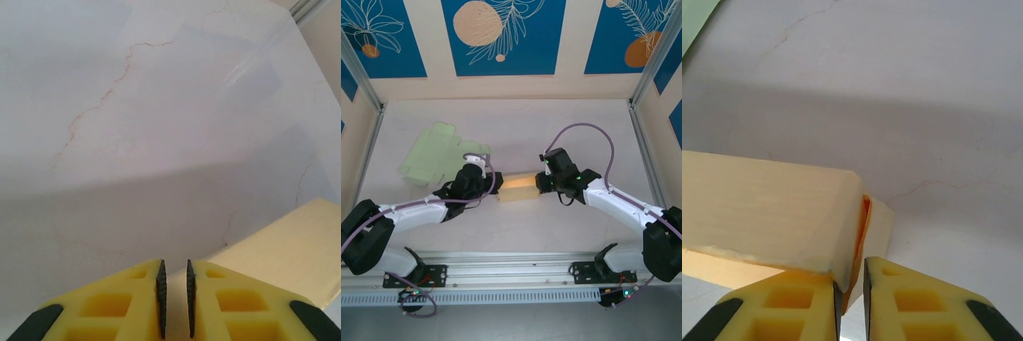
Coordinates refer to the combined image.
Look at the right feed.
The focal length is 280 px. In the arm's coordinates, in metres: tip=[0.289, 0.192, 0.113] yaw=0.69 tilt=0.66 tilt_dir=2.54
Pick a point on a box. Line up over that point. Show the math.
Box: at (731, 202)
Where the gripper would land: (853, 270)
Gap right in the image ~ -0.039 m
Gap up in the image ~ 0.022 m
Image right, in the arm's axes = (cos(yaw), sin(yaw)) = (cos(0.69), sin(0.69)) = (0.771, 0.637)
Image up, in the arm's axes = (-sin(yaw), cos(yaw)) = (-0.637, 0.771)
Move = gap right * image right + gap up * image up = -0.039 * (0.771, 0.637) + 0.022 * (-0.637, 0.771) = (-0.044, -0.008) m
Target = tip + move = (0.289, 0.192) + (-0.044, -0.008) = (0.245, 0.184) m
Length of the move = sqrt((-0.044)**2 + (-0.008)**2) = 0.045 m
Lined up to begin with (within 0.02 m)? 0.045 >= 0.02, so no
